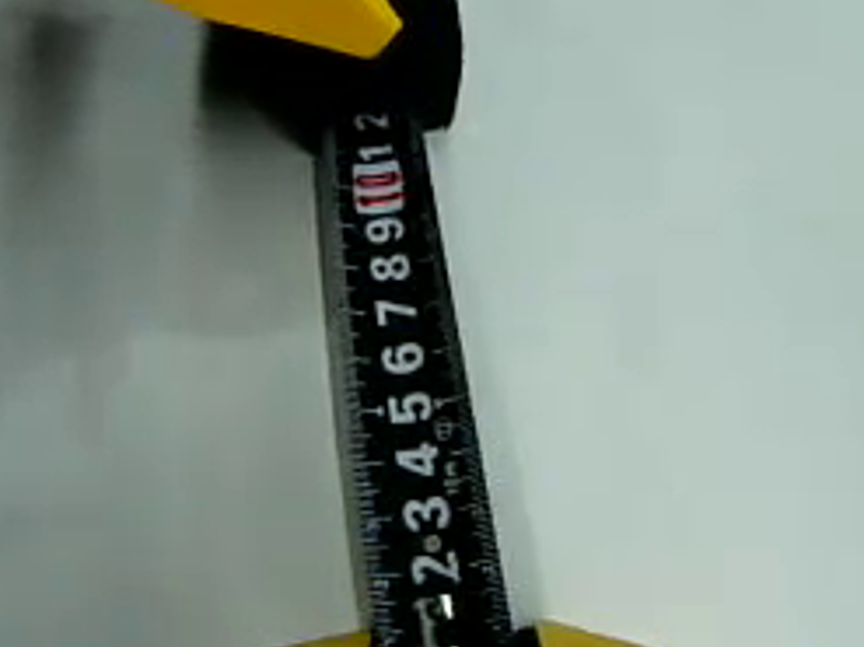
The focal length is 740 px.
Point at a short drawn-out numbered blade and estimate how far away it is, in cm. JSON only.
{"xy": [438, 617], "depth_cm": 10.7}
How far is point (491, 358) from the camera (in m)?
0.151
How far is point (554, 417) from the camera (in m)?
0.144
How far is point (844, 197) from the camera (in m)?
0.162
